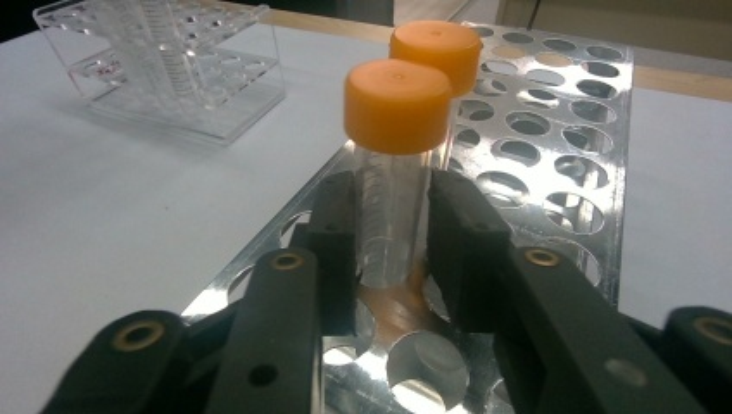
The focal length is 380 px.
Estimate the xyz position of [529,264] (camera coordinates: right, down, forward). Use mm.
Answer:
(30, 11, 68)

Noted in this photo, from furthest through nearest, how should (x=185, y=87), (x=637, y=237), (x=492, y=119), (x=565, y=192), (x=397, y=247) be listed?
(x=185, y=87), (x=637, y=237), (x=492, y=119), (x=565, y=192), (x=397, y=247)

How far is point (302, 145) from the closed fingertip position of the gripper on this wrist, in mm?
179

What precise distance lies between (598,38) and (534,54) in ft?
4.43

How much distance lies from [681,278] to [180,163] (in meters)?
0.31

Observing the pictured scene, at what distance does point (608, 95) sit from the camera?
0.567 feet

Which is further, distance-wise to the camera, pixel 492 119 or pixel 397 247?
pixel 492 119

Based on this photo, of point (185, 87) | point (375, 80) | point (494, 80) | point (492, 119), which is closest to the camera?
point (375, 80)

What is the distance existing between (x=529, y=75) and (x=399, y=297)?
0.15 m

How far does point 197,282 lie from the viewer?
0.19m

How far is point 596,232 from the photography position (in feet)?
0.38

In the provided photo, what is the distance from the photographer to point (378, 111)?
2.42 inches

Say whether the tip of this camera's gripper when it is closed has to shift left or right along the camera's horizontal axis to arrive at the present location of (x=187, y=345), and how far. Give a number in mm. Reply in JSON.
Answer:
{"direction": "left", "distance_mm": 36}

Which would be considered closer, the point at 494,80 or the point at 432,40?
the point at 432,40

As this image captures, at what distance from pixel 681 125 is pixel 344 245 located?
1.097ft

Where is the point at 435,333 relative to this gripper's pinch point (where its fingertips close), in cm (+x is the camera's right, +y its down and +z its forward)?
(0.8, 2.4, -2.2)

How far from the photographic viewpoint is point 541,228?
0.371ft

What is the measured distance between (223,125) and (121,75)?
0.09 m

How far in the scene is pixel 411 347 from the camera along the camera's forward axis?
9.1 cm

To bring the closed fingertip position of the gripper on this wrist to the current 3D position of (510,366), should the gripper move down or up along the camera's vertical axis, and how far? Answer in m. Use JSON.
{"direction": "down", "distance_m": 0.024}

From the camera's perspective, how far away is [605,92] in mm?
175

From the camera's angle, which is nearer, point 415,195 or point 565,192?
point 415,195

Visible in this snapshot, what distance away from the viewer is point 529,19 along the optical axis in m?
1.31

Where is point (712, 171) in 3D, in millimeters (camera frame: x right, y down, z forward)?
(231, -23, 248)

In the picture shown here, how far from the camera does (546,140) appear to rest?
0.486ft

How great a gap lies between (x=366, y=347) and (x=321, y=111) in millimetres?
247

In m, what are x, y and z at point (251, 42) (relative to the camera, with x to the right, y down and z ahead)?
(-0.124, -0.179, 0.406)
